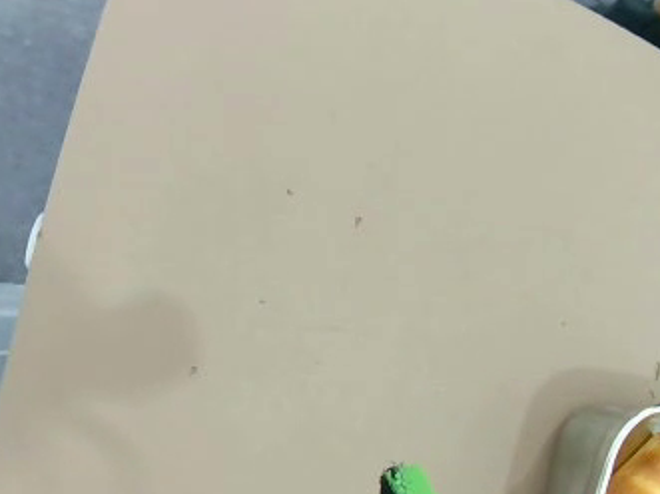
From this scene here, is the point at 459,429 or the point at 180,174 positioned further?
the point at 459,429

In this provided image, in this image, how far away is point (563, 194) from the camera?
1.123 feet

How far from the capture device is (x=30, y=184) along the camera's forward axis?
1.075 metres

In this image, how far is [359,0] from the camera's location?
31.2 cm

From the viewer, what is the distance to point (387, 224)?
1.037 ft

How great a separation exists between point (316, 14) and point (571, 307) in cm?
18.3

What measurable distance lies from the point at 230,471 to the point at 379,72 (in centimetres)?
18.5

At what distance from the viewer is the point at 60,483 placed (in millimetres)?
275

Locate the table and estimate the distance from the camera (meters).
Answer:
(343, 206), 0.310 meters

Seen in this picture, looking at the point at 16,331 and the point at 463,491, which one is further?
the point at 463,491

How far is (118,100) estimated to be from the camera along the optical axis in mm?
283

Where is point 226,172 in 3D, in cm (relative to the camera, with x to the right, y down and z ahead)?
(-4.2, -3.1, 29.6)

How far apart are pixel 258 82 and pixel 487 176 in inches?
4.45

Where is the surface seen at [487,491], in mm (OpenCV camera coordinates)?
(79, 116, 332)

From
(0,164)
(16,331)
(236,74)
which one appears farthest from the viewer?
(0,164)

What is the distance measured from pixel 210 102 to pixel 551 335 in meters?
0.193

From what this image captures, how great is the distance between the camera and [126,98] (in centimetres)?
28.4

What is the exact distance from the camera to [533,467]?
0.339 m
